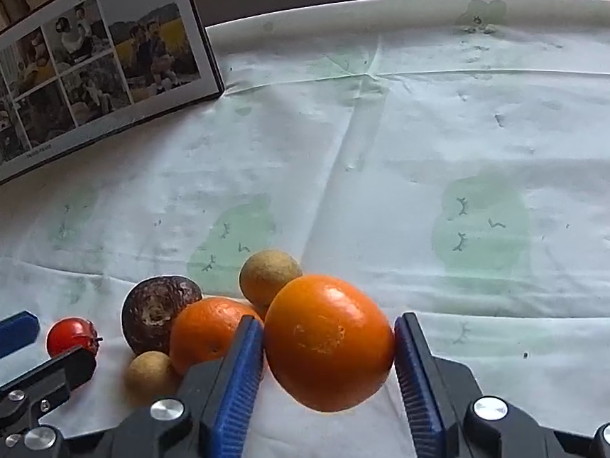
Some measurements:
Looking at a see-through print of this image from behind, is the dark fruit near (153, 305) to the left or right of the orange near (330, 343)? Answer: Right
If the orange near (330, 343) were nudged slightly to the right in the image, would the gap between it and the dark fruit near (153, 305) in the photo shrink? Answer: No
